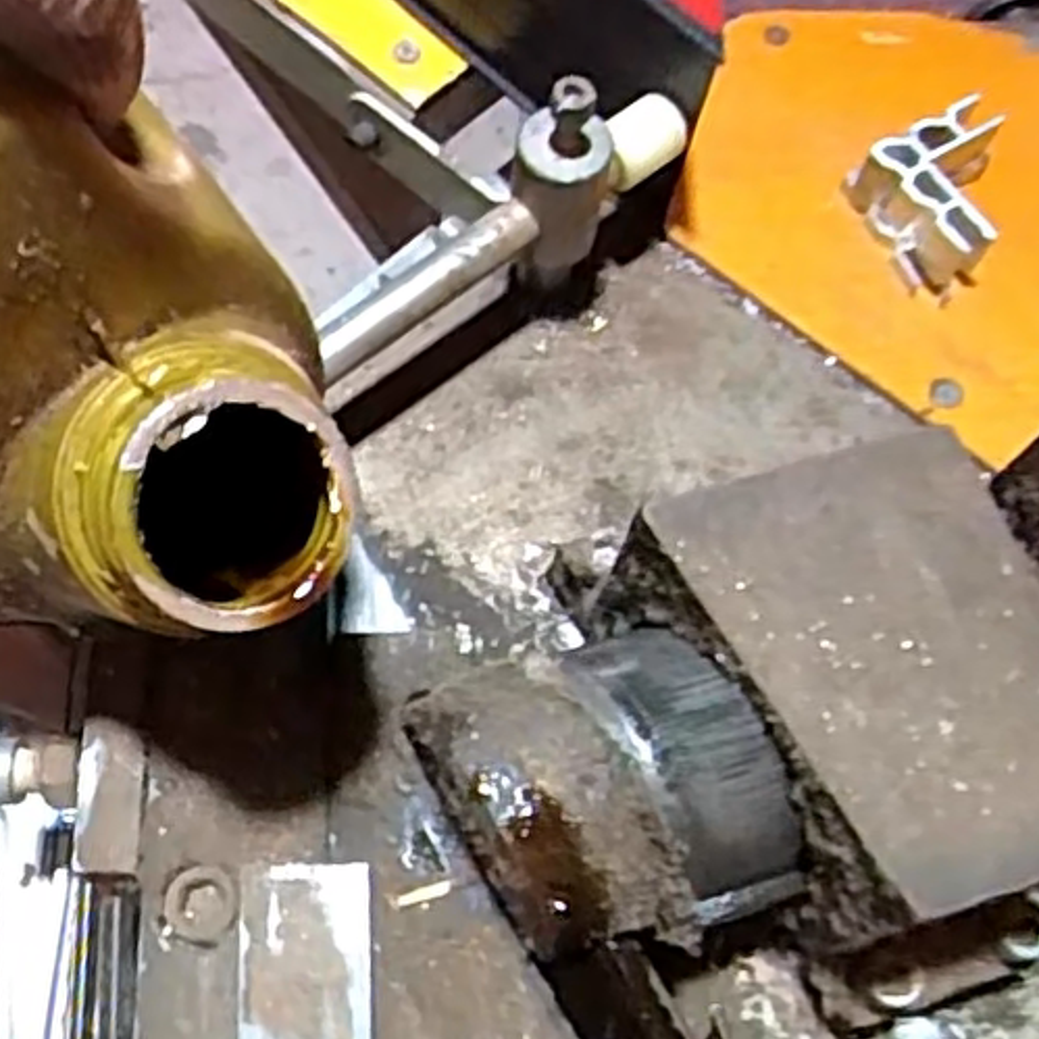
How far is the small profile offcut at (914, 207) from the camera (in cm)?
41.2
